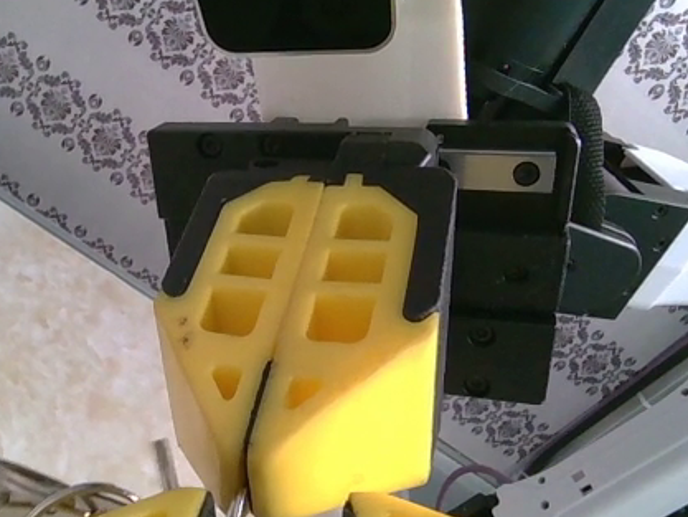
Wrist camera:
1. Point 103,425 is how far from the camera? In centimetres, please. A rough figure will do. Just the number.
47
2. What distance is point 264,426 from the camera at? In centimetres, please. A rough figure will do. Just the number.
9
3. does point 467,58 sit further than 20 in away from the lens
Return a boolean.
false
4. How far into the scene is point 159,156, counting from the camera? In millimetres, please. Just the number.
158
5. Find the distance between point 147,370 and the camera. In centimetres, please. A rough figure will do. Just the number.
55
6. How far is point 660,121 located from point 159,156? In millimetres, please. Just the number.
628
